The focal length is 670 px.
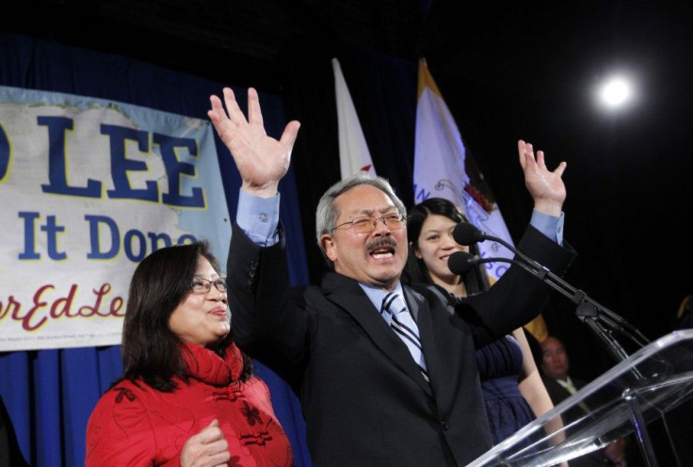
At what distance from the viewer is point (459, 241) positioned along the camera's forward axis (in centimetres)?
160

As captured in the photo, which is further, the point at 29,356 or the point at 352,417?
the point at 29,356

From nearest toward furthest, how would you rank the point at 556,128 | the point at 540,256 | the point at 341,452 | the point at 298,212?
the point at 341,452
the point at 540,256
the point at 298,212
the point at 556,128

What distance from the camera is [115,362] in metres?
2.72

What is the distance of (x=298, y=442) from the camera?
10.3 ft

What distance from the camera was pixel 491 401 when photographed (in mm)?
2066

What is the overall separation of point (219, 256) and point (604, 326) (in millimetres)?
2062

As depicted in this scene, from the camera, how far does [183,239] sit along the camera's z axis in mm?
3076

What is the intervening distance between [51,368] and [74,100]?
3.84 feet

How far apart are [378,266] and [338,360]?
0.92 ft

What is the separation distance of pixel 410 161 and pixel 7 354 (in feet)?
8.50

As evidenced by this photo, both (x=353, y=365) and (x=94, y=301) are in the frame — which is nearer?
(x=353, y=365)

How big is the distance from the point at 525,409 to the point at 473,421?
2.54 ft

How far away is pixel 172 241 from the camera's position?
3031mm

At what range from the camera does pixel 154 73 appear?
343cm

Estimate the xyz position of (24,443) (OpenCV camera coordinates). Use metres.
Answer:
(-1.14, 0.75, 2.39)

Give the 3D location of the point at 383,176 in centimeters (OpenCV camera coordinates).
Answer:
(22, -33, 391)

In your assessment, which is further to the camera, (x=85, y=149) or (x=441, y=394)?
(x=85, y=149)

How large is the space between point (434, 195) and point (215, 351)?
210 centimetres

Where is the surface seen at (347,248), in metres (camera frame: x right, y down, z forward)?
(0.00, 0.04, 1.64)

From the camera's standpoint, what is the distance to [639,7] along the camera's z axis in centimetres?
483

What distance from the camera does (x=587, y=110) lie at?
18.0 feet

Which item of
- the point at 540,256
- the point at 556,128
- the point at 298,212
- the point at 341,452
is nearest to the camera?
the point at 341,452
